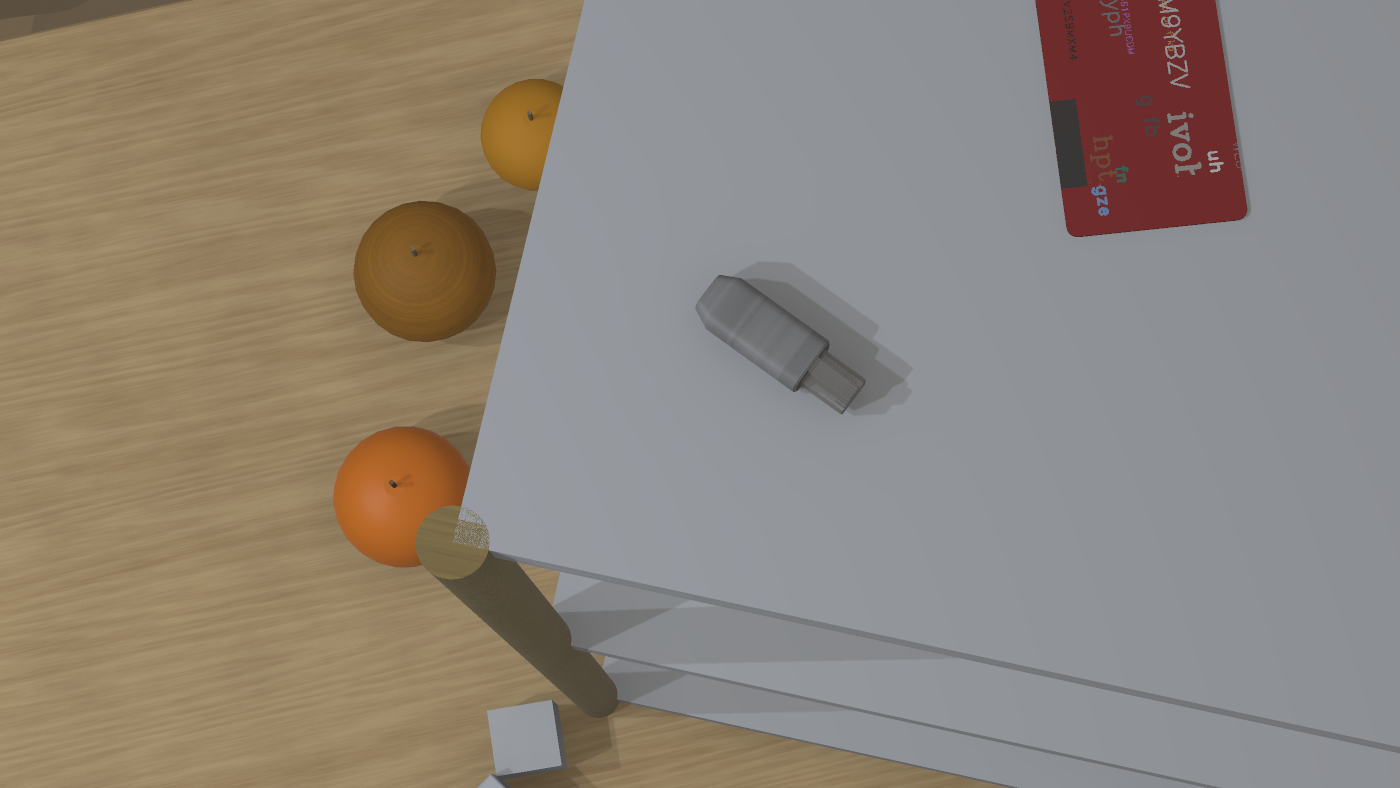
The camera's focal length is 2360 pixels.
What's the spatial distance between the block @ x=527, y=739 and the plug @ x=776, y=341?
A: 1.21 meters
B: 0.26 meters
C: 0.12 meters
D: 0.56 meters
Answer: D
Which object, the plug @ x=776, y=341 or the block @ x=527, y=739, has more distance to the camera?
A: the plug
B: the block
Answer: B
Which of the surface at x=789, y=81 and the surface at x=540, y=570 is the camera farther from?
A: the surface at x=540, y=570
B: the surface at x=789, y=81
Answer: A
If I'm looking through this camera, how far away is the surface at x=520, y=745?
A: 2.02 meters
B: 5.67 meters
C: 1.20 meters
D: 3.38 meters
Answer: C
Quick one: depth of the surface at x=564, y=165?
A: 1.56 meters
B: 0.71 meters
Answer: B
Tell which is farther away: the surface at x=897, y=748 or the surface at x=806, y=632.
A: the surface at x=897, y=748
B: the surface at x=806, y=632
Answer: A
